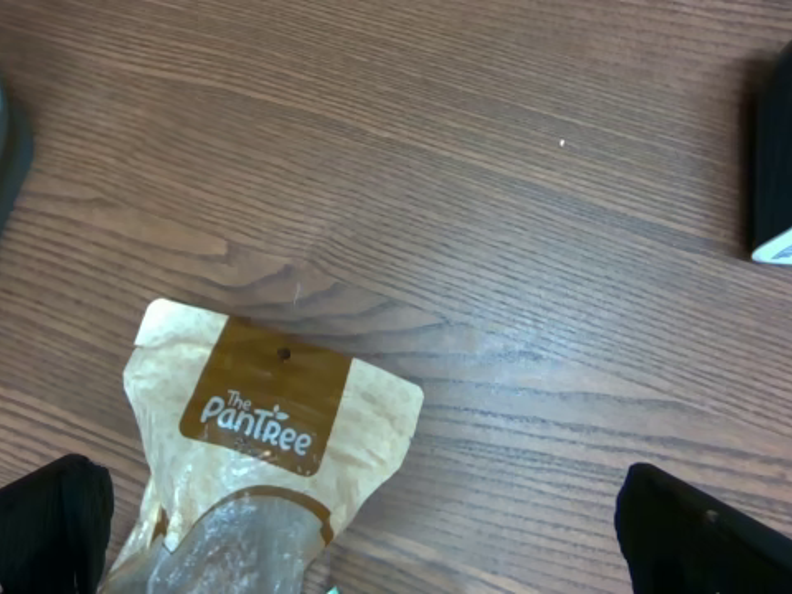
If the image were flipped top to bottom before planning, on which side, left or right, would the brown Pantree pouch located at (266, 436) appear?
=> left
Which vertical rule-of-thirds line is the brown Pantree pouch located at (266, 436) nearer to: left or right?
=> left
